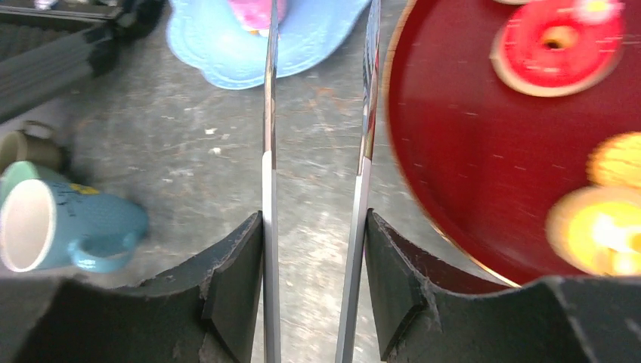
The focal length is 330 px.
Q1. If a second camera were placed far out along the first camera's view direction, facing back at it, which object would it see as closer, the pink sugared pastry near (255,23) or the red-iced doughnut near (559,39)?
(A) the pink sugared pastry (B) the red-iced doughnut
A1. A

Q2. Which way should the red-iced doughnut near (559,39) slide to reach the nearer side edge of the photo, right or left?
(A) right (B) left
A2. A

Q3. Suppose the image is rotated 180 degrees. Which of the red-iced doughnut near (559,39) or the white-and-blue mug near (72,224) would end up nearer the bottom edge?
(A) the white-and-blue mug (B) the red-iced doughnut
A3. B

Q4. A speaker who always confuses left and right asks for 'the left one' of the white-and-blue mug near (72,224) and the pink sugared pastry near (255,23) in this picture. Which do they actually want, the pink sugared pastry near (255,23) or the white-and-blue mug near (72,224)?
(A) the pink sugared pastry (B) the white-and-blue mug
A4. A

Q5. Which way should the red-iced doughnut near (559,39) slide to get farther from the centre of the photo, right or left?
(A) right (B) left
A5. A

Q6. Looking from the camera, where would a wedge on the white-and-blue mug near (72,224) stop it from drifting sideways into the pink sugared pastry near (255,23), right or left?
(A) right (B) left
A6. A

